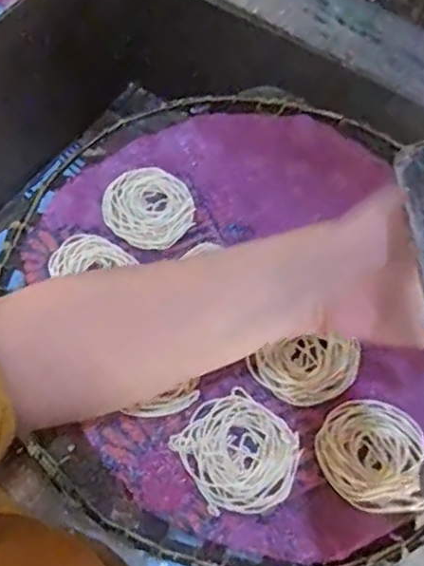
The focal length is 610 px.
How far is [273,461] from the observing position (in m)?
0.416

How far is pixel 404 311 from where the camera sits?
12.73 inches

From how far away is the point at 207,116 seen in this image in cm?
54.4

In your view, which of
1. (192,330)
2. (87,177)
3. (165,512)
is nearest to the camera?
(192,330)

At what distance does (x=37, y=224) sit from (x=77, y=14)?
268 mm

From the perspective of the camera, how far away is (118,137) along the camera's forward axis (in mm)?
525

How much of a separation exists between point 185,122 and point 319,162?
0.120 meters

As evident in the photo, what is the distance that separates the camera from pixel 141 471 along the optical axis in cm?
40.3

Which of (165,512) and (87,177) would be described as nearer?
(165,512)

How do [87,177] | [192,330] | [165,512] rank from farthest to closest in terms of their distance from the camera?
[87,177], [165,512], [192,330]

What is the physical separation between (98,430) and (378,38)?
1.940 ft

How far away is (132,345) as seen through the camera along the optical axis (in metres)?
0.319

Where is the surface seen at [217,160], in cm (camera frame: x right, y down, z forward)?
(0.2, -10.7, 53.2)

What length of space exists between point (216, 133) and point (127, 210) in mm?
113

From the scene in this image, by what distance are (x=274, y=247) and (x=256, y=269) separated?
1.5cm

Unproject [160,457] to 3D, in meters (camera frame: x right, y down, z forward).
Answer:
(-0.036, 0.118, 0.410)

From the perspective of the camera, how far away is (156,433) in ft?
1.372

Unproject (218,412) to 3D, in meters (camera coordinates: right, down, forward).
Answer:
(0.002, 0.091, 0.429)

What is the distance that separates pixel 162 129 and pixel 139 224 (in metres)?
0.099

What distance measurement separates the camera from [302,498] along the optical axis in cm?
41.2

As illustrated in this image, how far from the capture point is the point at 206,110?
0.546 m
